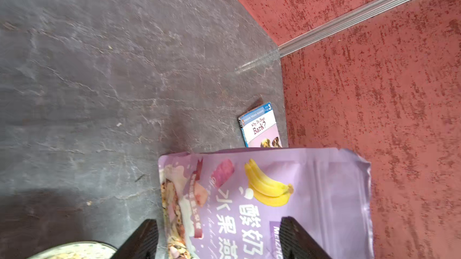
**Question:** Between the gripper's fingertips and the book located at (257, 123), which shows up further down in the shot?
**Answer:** The gripper's fingertips.

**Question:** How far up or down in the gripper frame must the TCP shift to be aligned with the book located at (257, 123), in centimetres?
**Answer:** Down: 12.8 centimetres.

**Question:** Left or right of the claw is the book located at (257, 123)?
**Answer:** Right.

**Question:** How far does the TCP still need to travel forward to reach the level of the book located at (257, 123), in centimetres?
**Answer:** 36.7 centimetres.

